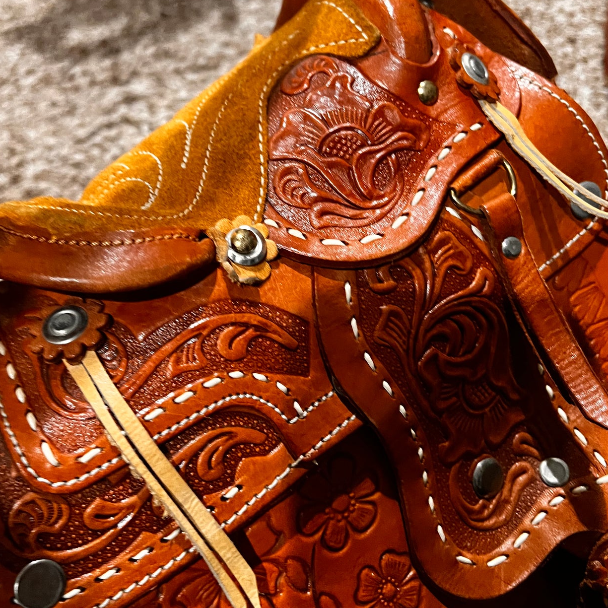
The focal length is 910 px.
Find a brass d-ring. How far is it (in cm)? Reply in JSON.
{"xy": [479, 209], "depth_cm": 25.8}
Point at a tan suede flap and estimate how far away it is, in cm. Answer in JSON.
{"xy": [204, 139], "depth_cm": 29.3}
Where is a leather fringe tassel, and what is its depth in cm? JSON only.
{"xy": [167, 486], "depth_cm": 22.3}
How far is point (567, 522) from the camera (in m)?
0.254
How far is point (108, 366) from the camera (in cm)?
23.1
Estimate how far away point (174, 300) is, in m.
0.240
